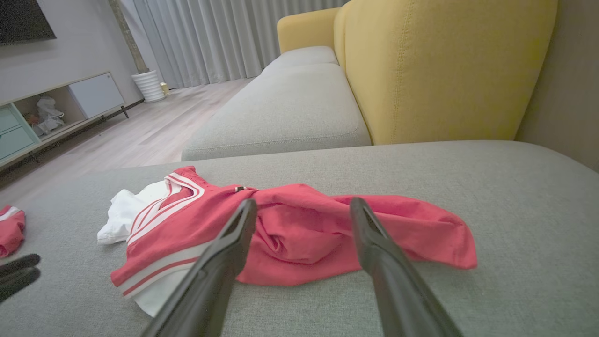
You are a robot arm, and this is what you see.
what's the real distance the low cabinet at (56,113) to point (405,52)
The distance is about 286.6 cm.
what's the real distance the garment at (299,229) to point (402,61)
The distance is about 43.3 cm.
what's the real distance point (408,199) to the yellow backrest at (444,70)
The distance is about 37.1 cm.
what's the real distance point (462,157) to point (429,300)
The distance is about 39.0 cm.
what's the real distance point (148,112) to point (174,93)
The distance is about 93.8 cm.
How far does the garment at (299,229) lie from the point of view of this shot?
Its depth is about 21.2 cm.
